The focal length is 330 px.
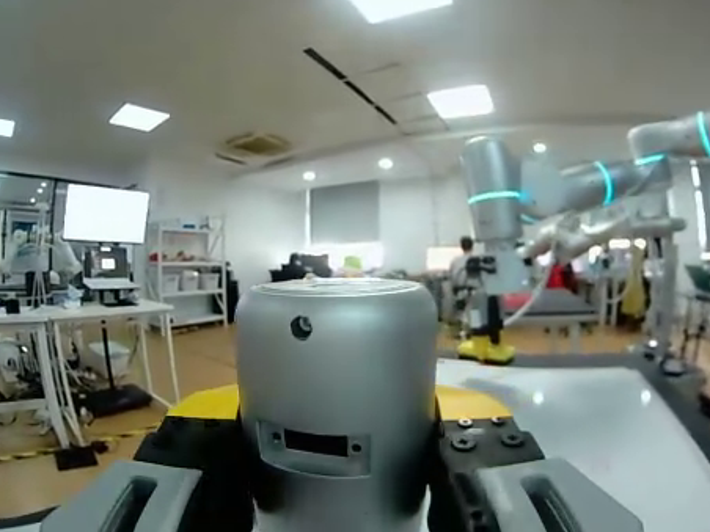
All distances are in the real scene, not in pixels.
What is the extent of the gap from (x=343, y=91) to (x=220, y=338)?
3264 mm

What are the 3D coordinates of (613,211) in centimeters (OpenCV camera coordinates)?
(124.0, -23.8, 122.5)

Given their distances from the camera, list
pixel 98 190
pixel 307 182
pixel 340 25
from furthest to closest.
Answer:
pixel 307 182 > pixel 340 25 > pixel 98 190

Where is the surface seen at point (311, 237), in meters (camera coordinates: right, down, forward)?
(-0.780, -0.508, 5.977)

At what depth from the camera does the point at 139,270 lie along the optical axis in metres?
4.202

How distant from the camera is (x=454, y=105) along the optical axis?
3.097 meters

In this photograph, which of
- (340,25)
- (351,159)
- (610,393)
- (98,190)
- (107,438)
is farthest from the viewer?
(351,159)

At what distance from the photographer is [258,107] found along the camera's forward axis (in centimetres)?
312.1

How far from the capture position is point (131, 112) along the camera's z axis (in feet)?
8.825

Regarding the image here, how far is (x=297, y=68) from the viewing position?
244.4 centimetres

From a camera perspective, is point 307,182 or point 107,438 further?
point 307,182

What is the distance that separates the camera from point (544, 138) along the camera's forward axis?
3.587 metres

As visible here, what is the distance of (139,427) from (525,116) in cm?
459.7

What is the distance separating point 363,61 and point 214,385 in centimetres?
295.8

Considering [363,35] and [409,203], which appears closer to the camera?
[363,35]

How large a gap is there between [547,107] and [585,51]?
1.131 m

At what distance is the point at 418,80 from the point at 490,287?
278.9cm

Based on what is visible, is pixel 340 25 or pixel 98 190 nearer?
pixel 98 190

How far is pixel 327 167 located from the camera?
196.22 inches

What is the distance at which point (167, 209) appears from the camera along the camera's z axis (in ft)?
14.337

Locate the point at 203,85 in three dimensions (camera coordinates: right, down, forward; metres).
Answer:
(-1.409, -1.667, 2.534)

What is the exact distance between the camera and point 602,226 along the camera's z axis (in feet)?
4.178

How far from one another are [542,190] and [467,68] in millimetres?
2536
